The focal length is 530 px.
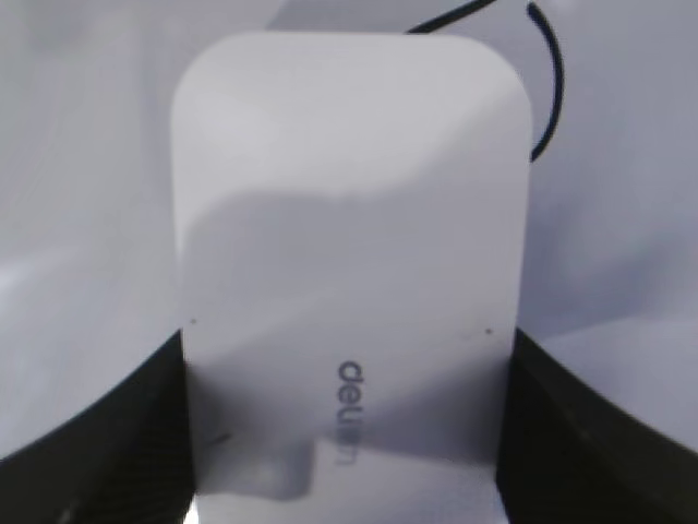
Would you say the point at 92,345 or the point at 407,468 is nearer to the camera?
the point at 407,468

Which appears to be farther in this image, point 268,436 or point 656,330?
point 656,330

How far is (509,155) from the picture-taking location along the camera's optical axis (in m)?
0.091

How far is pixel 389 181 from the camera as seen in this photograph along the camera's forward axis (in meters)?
0.091

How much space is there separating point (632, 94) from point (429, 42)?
0.208 ft

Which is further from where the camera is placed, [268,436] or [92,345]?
[92,345]

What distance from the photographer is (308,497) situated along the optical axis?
0.109 m

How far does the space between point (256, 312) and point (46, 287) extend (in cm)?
6.7

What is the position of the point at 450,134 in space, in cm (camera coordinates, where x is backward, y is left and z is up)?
(-9.0, -1.7, 1.8)

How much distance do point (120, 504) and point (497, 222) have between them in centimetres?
7.0

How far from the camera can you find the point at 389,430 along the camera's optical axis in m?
0.104

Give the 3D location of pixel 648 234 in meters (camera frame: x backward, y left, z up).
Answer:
(-0.136, -0.075, 0.002)

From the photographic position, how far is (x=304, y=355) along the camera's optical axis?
0.098 m

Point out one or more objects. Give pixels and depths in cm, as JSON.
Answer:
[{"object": "curved black marker stroke", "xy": [558, 79], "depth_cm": 12.3}]

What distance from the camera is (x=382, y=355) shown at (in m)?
0.099

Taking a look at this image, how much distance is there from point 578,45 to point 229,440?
111 millimetres

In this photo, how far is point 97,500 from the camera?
62 mm

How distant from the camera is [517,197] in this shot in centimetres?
9.3
